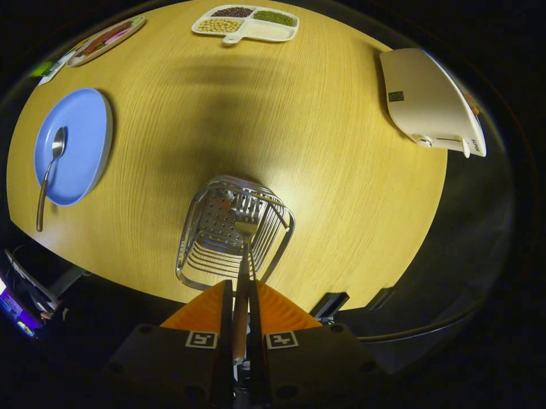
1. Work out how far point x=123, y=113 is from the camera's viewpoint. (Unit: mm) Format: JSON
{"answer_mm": 162}
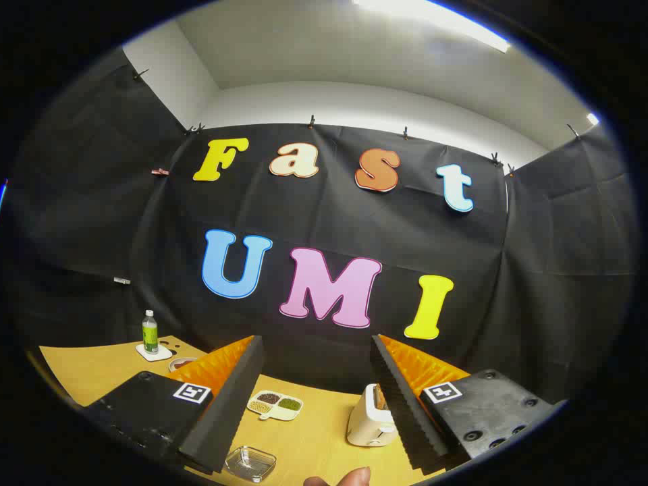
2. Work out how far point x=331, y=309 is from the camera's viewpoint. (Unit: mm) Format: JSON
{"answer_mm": 839}
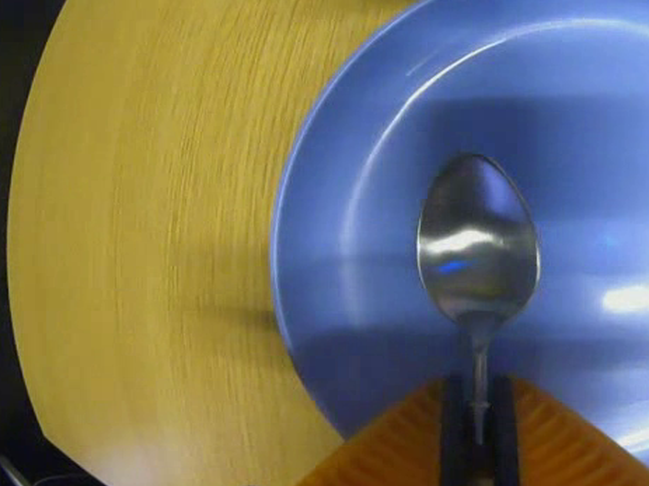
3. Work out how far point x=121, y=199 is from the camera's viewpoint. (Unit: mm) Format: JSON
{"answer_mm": 258}
